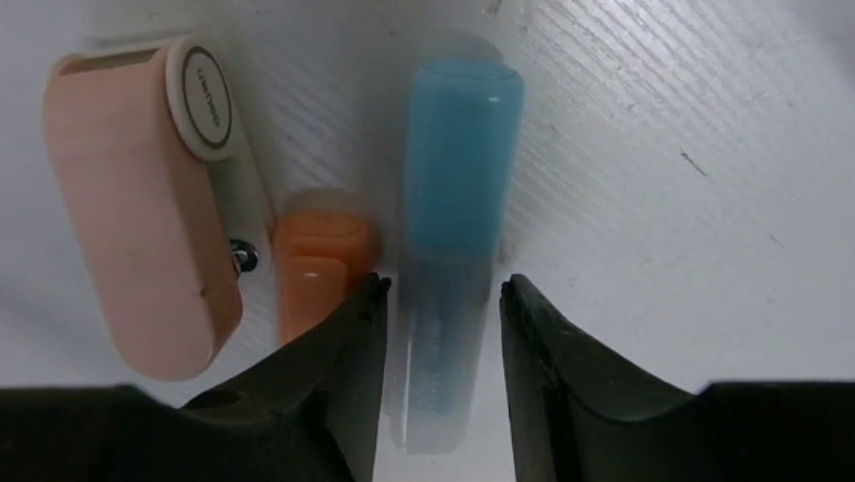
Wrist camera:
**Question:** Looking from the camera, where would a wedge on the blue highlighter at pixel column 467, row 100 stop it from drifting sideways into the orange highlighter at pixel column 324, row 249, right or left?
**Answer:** Left.

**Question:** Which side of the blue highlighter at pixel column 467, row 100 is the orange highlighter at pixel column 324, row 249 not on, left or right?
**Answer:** Right.

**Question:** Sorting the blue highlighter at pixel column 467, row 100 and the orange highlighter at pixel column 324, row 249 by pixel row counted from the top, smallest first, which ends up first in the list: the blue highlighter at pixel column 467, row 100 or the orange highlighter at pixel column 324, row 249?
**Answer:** The blue highlighter.

